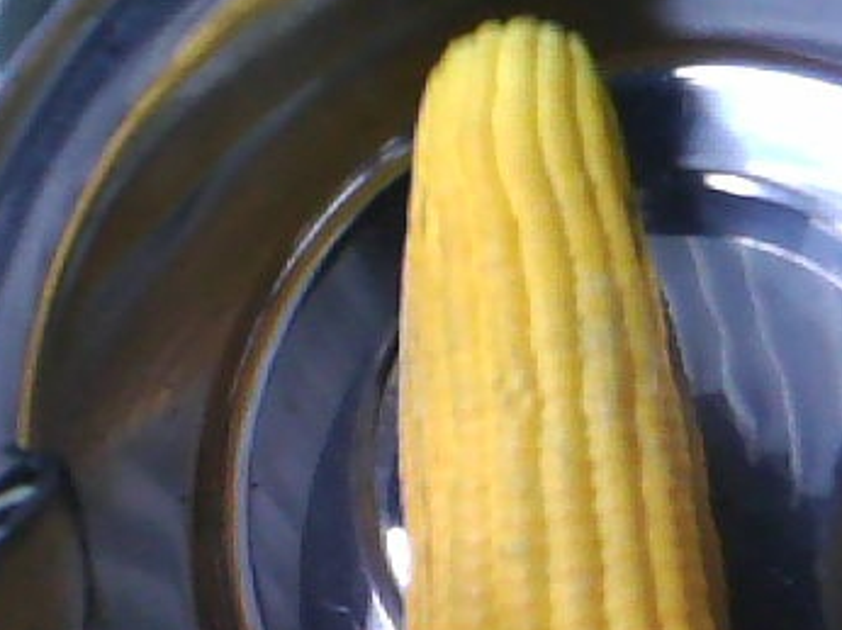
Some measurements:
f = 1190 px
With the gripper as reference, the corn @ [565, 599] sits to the right.
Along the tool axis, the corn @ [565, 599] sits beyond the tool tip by 5.7cm.
